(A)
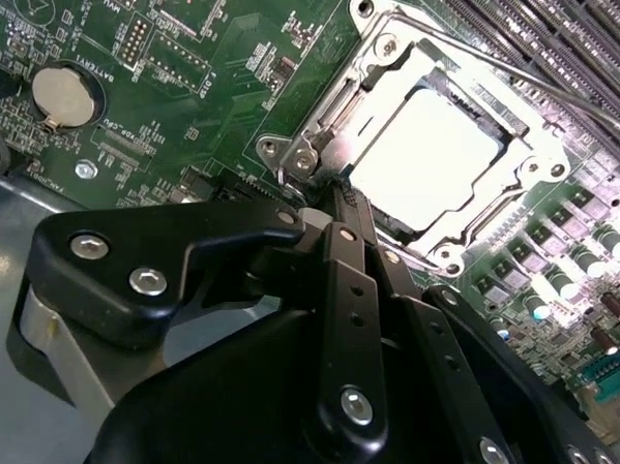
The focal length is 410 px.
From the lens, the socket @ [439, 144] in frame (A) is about 143 mm away.
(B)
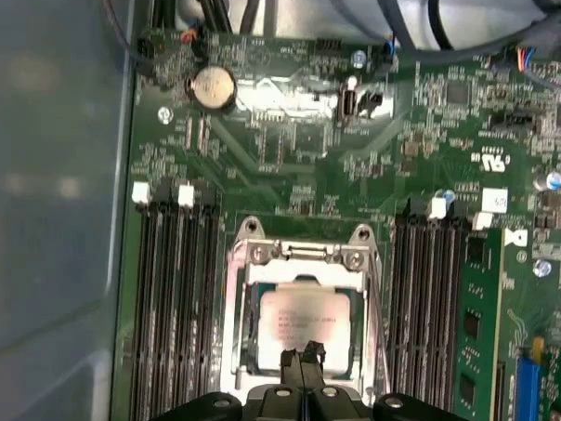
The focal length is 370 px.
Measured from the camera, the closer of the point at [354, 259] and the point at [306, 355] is the point at [306, 355].
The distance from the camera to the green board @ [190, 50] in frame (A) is 135 mm.
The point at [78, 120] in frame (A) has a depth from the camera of 140 mm.
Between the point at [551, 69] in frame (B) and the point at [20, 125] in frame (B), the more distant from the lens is the point at [551, 69] in frame (B).
